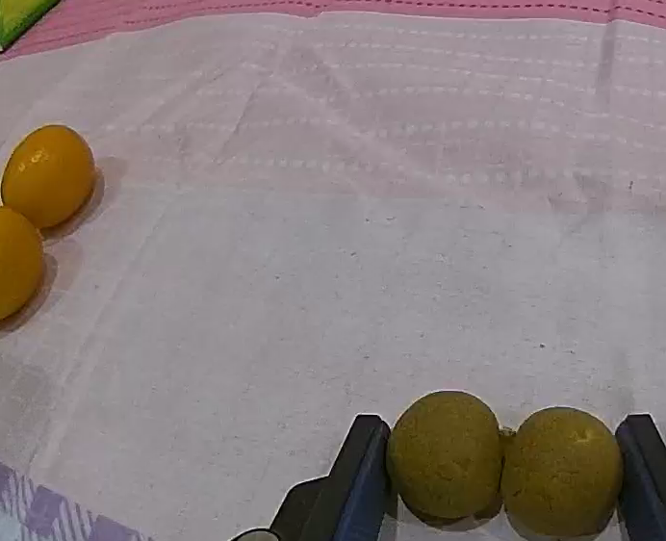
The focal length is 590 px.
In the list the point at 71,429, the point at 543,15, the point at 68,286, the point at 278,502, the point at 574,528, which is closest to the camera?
the point at 574,528

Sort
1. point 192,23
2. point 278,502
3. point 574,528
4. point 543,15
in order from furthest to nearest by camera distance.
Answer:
point 192,23 → point 543,15 → point 278,502 → point 574,528

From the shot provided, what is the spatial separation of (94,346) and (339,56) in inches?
6.13

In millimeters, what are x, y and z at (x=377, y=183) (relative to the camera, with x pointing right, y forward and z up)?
(14, 186, 27)

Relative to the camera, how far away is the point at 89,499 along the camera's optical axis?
0.454 feet

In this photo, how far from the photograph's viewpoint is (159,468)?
139 millimetres

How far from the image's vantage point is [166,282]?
0.181 m

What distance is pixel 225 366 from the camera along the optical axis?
15.5 centimetres

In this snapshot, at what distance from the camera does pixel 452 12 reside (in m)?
0.258

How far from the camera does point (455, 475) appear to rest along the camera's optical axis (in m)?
0.104

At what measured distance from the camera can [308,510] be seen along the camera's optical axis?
9.0cm

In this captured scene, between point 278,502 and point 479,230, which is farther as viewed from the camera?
point 479,230

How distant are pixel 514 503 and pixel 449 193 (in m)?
0.100

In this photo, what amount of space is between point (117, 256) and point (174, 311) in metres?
0.039

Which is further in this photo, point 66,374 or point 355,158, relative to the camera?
point 355,158

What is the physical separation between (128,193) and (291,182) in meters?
0.069

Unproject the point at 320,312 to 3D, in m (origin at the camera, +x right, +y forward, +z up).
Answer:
(-0.003, 0.158, -0.011)

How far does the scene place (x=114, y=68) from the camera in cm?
30.4

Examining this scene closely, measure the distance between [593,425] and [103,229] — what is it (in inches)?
6.97

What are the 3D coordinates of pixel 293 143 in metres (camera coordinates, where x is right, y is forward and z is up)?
(-0.016, 0.212, 0.045)

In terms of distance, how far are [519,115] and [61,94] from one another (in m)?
0.253

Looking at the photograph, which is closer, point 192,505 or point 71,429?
point 192,505

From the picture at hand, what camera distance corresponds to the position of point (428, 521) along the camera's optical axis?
114 millimetres
